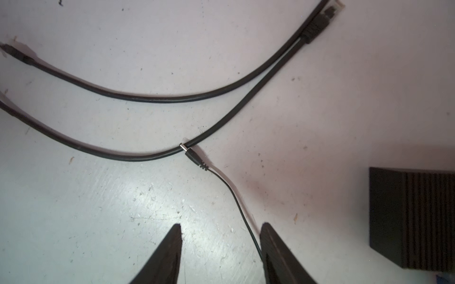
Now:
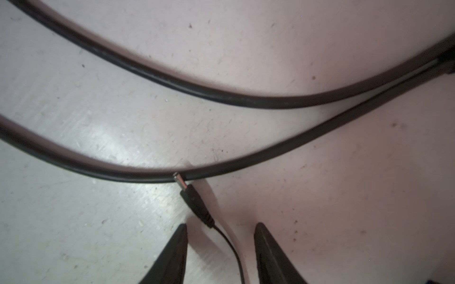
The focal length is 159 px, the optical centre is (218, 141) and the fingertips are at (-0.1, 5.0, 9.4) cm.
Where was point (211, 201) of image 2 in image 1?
[204, 156]
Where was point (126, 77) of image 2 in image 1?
[148, 106]
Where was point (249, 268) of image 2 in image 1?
[241, 195]
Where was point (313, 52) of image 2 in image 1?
[233, 61]
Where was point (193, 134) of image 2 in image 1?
[186, 123]
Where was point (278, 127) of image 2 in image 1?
[228, 103]
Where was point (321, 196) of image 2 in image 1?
[268, 133]
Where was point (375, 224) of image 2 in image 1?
[310, 140]
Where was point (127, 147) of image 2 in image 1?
[154, 141]
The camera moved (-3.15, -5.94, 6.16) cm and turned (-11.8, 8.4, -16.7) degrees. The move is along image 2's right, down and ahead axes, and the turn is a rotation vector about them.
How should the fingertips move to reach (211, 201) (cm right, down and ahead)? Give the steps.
In image 1: (204, 156)
Lens distortion: small
Corrected for the turn = (204, 156) rotated by (11.8, -8.4, 16.7) degrees = (181, 115)
Shift in y = 115 − 201 = -86 px
Pixels from centre = 115 − 141 = -26 px
Depth = (focal length × move down − pixels from centre × move ahead) / shift = (159 × (-5.94) − (-26) × 6.16) / (-86) = (-944.46 − (-160.16)) / (-86) = -784.3 / (-86) = 9.1 cm
Right of the camera ≈ -0.4 cm
Down from the camera ≈ 3.2 cm
Offset = (right, down, depth) − fingertips = (-0.4, 3.2, 9.1) − (-0.1, 5.0, 9.4) = (-0.3, -1.8, -0.3) cm
Between the fingers? maybe
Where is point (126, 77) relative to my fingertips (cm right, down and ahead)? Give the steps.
In image 1: (148, 106)
Lens distortion: small
Corrected for the turn = (148, 106) rotated by (11.8, -8.4, 16.7) degrees = (131, 39)
Shift in y = 39 − 77 = -38 px
Pixels from centre = 39 − 141 = -102 px
Depth = (focal length × move down − pixels from centre × move ahead) / shift = (159 × (-5.94) − (-102) × 6.16) / (-38) = (-944.46 − (-628.32)) / (-38) = -316.14 / (-38) = 8.3 cm
Right of the camera = (x − centre x) × depth / focal length = (126 − 218) × 8.3 / 159 = -4.8 cm
Down from the camera = (y − centre y) × depth / focal length = (77 − 141) × 8.3 / 159 = -3.3 cm
Offset = (right, down, depth) − fingertips = (-4.8, -3.3, 8.3) − (-0.1, 5.0, 9.4) = (-4.7, -8.3, -1.1) cm
Between the fingers? no
